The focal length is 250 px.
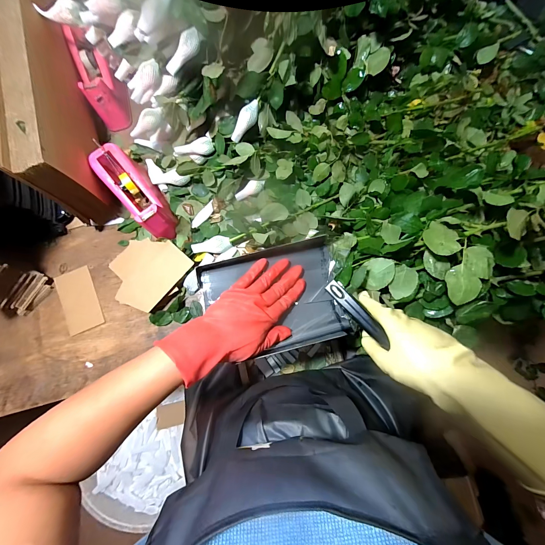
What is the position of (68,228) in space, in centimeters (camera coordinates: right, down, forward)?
(-46.0, -9.9, 56.9)

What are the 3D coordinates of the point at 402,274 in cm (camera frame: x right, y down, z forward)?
(20.4, 0.3, 39.3)

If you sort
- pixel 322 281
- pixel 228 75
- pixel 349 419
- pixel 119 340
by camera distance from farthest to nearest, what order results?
pixel 119 340 > pixel 228 75 > pixel 322 281 > pixel 349 419

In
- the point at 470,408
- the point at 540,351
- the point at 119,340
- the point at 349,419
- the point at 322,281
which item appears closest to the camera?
the point at 470,408

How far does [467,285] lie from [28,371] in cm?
83.7

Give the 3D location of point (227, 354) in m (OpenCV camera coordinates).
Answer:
(-0.059, 0.107, 0.327)

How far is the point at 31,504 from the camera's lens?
0.215 m

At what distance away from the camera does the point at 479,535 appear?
161mm

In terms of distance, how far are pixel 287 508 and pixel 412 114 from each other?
72.4cm

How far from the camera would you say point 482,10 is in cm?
52.3

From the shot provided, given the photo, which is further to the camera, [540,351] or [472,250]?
[540,351]

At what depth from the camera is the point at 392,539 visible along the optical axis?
17.7 centimetres

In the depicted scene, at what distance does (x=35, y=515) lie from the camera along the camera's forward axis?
0.211 m

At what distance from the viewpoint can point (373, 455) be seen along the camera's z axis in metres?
0.232

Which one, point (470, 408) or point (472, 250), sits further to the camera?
point (472, 250)

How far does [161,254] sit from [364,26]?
0.646 m

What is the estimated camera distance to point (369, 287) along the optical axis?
0.410 metres

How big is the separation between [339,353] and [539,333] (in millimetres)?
1371

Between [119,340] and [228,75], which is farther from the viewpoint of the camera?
[119,340]

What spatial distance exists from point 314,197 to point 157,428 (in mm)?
974

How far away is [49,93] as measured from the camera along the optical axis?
415 mm

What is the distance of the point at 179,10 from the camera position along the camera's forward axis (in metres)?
0.386

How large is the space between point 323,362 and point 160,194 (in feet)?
1.681
